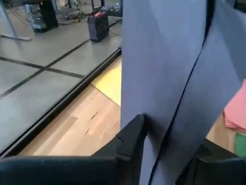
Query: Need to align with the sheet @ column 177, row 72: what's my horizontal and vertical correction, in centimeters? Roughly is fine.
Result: 1 to the right, then 4 up
